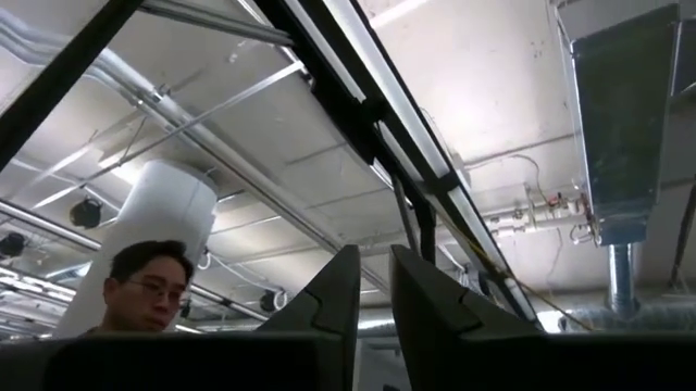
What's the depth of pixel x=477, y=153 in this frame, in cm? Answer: Around 249.9 cm.
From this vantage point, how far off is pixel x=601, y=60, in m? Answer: Approximately 1.698 m.
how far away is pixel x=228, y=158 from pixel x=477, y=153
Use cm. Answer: Around 180.1 cm.
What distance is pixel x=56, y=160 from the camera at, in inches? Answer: 108.7 in.
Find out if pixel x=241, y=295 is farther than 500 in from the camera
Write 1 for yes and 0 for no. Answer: 0
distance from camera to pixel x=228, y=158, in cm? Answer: 263.7 cm.
